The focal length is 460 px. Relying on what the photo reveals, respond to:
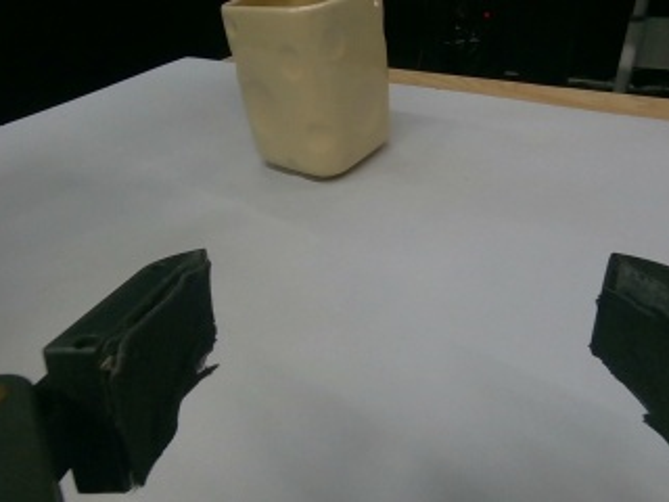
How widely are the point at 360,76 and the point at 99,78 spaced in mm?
612

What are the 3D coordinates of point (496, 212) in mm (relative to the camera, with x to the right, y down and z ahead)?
(95, -23, 263)

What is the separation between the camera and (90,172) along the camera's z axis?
38.6 centimetres

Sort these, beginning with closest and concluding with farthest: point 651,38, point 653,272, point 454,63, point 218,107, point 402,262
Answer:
point 653,272 < point 402,262 < point 218,107 < point 651,38 < point 454,63

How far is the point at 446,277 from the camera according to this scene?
227 mm

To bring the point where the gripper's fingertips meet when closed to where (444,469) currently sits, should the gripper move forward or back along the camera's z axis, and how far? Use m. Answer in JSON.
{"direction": "forward", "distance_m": 0.041}

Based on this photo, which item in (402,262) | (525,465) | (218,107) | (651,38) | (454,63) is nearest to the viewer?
(525,465)

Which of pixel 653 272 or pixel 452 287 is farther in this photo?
pixel 452 287

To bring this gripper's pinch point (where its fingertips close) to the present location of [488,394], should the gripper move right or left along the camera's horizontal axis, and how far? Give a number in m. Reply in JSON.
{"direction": "right", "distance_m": 0.045}

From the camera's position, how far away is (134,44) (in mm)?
756

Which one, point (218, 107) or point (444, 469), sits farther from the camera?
point (218, 107)

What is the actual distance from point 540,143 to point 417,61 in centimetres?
133.4

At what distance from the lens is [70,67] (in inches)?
27.58

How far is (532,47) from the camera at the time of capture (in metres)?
1.642

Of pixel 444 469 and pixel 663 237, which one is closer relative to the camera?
pixel 444 469

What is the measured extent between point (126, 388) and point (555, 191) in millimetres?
271

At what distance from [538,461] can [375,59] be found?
0.249 m

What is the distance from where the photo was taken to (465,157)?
0.320 meters

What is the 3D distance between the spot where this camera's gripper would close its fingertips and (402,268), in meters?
0.127

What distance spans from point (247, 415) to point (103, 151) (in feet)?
1.086

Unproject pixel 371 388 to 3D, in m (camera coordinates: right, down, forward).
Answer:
(0.015, 0.055, 0.183)

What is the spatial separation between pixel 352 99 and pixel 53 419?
26.4 cm

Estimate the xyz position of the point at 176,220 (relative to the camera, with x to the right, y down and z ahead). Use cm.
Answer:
(-10.4, -2.0, 30.5)

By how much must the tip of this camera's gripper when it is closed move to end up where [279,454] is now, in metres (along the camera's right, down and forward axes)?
(-0.034, 0.068, 0.055)

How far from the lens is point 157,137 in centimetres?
42.8

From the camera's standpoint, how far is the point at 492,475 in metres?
0.149

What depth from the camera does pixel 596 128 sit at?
32.7cm
